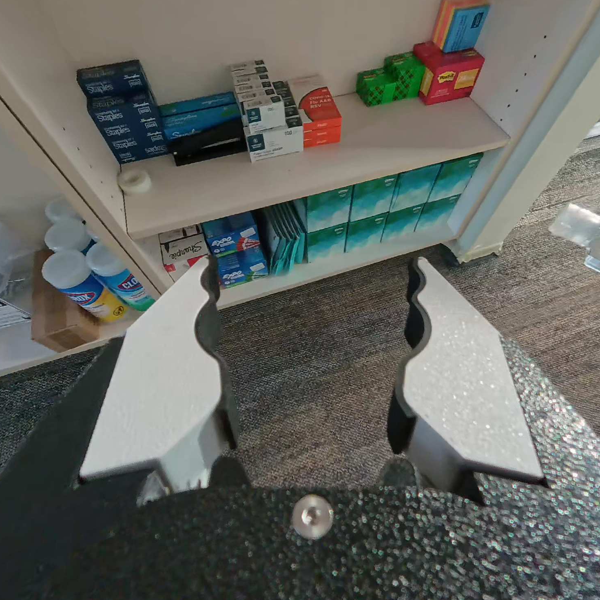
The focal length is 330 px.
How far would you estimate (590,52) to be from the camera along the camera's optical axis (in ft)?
1.754

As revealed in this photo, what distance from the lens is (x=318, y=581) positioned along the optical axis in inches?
1.76

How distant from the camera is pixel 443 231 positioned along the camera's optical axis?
1.003 meters

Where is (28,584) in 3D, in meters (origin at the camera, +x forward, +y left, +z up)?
(0.049, 0.038, -0.040)

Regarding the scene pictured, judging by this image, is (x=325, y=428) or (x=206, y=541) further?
(x=325, y=428)

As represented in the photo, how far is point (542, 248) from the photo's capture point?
3.582ft

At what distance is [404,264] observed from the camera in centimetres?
107.9

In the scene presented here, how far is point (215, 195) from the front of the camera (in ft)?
2.113

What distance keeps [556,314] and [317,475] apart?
85.5cm

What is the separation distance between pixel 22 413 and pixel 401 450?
1.140 m

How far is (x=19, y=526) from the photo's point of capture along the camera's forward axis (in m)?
0.055

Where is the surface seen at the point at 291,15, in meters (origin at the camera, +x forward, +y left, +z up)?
(0.627, 0.014, 0.555)

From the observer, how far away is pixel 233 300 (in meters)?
0.912

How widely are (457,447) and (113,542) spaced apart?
0.194 ft

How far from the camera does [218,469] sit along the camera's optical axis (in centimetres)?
6.2

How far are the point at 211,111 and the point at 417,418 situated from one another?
2.519ft

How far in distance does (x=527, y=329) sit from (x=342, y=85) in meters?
0.859

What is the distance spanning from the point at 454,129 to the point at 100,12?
27.95 inches

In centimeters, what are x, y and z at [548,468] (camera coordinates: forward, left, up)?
(5.9, -4.6, -3.1)
